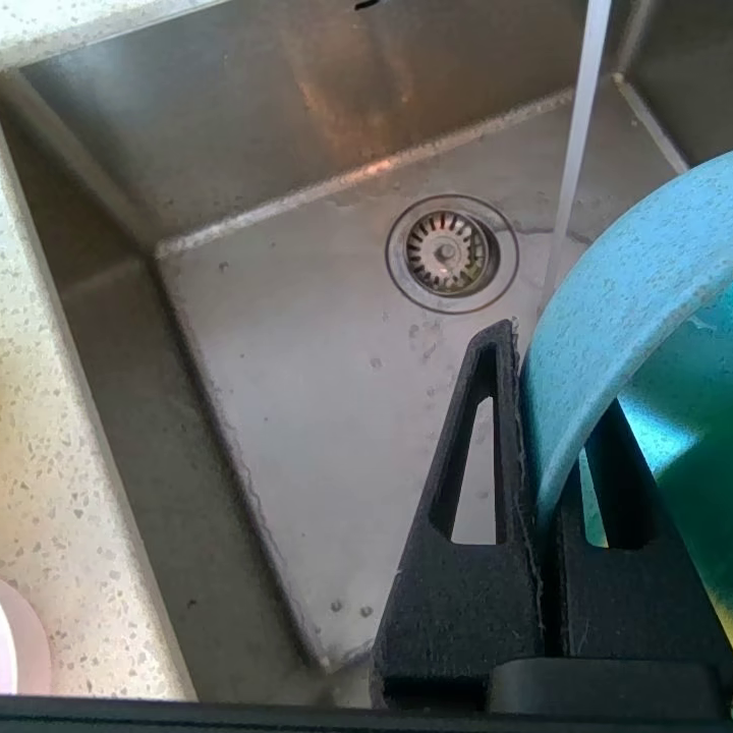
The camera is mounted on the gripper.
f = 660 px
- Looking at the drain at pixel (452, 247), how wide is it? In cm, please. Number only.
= 12.0
